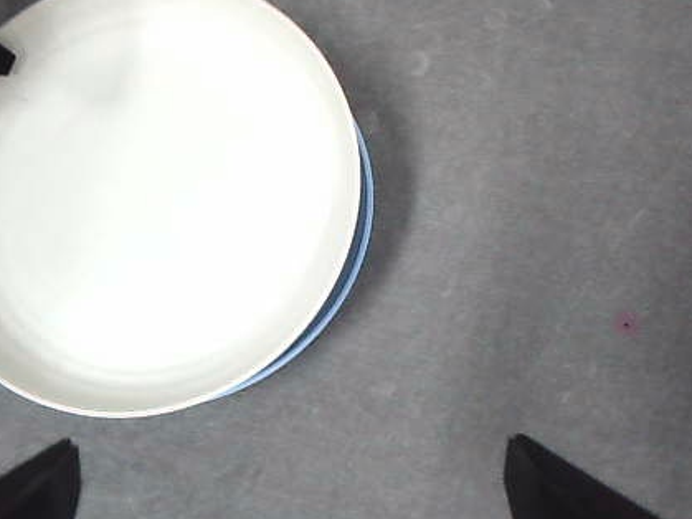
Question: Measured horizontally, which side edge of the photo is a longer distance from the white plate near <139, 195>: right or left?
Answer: Right.

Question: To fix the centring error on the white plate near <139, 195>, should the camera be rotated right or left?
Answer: Left.

